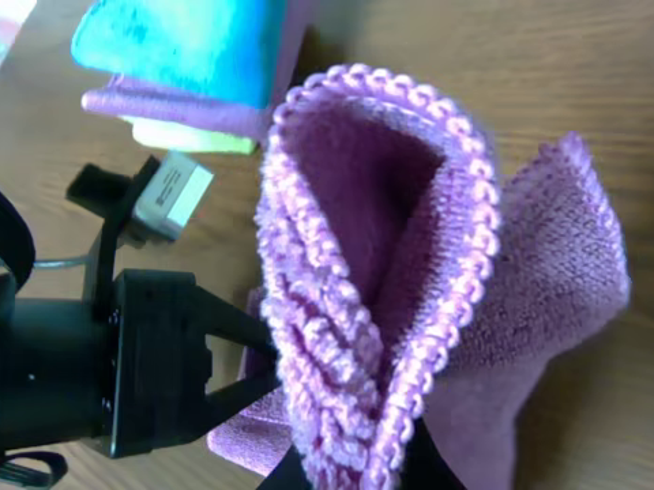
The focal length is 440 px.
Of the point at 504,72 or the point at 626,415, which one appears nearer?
the point at 626,415

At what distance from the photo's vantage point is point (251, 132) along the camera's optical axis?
30.5cm

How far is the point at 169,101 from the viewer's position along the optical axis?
0.31 m

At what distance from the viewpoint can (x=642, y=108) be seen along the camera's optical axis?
20.0cm

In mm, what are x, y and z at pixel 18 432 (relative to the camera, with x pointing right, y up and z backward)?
(-103, -63, -156)

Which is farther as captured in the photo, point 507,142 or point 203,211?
point 203,211

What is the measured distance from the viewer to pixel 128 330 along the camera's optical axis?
164 mm

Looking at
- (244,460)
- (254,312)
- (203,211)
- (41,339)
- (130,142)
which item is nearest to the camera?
(41,339)

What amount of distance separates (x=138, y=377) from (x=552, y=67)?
249 millimetres

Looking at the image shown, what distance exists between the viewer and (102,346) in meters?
0.17

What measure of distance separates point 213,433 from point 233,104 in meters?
0.20

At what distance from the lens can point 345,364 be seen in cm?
6.8

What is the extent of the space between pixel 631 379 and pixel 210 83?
27.2 cm

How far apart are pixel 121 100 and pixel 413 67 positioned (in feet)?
0.68

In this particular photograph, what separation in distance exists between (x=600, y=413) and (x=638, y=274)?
6.1 centimetres

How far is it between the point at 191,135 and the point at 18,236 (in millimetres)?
202

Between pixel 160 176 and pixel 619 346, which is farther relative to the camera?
pixel 160 176

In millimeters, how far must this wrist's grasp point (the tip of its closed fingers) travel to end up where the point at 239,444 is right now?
157

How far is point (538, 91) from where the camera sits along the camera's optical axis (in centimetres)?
23.1

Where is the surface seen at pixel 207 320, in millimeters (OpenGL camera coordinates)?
(-50, -32, -193)

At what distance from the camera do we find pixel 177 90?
321 mm

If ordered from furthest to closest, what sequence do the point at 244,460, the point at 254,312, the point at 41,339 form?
1. the point at 254,312
2. the point at 244,460
3. the point at 41,339

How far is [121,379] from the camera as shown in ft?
0.53

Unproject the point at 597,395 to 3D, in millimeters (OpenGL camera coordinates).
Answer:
(111, -62, -173)

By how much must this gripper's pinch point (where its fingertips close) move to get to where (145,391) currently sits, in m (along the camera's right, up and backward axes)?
(-0.072, -0.019, -0.070)

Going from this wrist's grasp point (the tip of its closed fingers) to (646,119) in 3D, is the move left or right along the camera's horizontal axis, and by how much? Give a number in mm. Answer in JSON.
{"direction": "right", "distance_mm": 145}

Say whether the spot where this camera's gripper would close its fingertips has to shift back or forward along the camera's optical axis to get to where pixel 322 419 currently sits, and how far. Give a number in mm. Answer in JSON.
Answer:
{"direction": "back", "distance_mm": 29}
